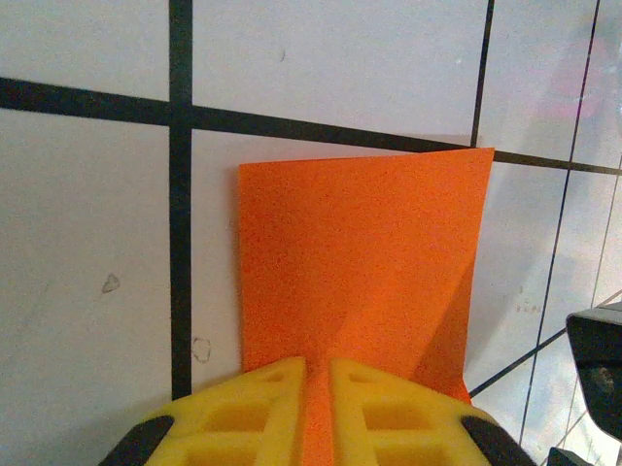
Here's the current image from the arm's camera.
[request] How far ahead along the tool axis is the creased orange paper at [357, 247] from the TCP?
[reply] about 0.7 in
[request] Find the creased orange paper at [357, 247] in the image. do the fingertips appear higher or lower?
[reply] lower
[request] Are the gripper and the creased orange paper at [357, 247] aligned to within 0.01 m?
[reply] no
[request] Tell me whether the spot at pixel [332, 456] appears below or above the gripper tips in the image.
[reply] below
